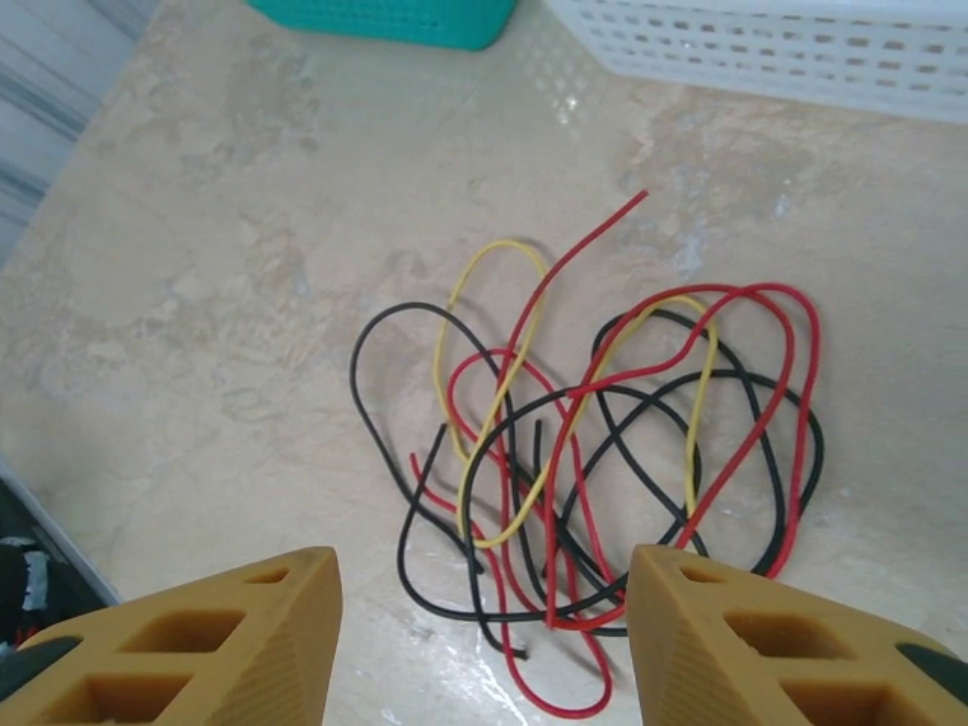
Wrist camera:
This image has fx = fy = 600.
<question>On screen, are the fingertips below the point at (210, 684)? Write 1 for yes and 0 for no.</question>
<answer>0.</answer>
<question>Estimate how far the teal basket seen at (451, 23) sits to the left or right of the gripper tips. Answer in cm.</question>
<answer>2.0 centimeters left, approximately.</answer>
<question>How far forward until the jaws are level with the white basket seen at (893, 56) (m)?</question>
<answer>0.156 meters or so.</answer>
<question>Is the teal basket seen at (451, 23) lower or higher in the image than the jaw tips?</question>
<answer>The teal basket seen at (451, 23) is higher in the image.</answer>
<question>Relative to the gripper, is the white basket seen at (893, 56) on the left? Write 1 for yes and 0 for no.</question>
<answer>0</answer>
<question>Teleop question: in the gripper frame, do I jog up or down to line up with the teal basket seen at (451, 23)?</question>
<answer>Shift up.</answer>
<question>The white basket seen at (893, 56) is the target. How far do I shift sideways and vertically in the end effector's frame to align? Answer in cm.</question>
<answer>You'd move 13.6 centimeters right and 7.4 centimeters up.</answer>
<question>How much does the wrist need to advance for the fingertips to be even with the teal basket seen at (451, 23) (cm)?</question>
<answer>That'd be 30.3 centimeters.</answer>
